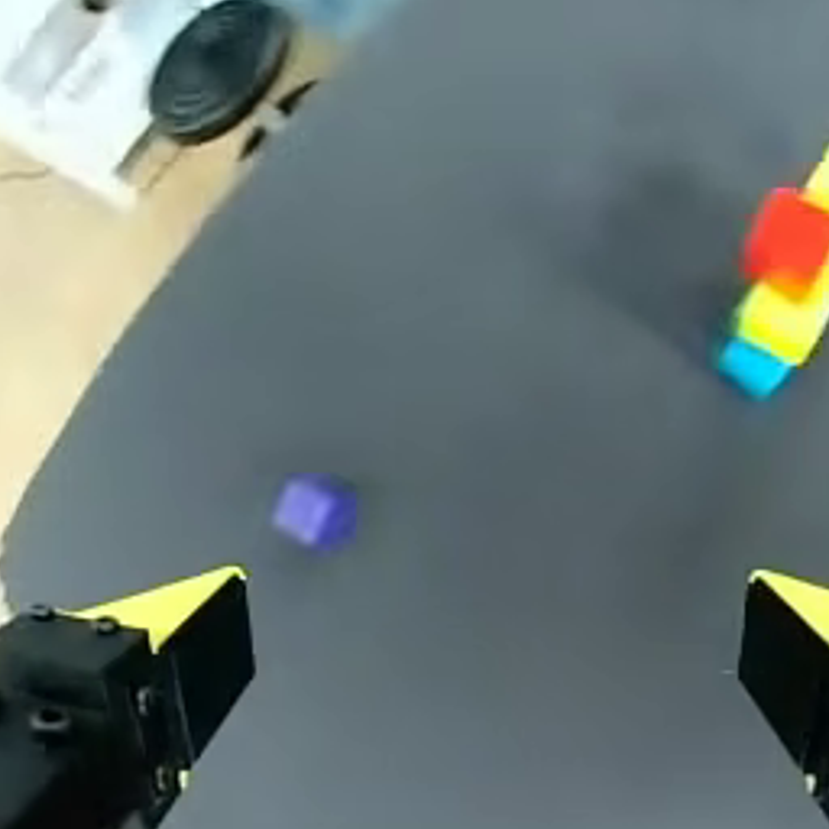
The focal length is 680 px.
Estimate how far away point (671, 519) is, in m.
0.328
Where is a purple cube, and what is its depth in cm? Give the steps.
Location: (312, 510)
Opposite edges: (276, 498), (356, 524)
Size in pixels = √((356 - 276)² + (524 - 498)²) = 84 px
True size ≈ 4.7 cm
Depth = focal length · true size / size in pixels = 680 · 4.7 / 84 = 38.0 cm
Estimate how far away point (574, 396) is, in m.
0.360
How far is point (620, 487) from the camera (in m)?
0.340
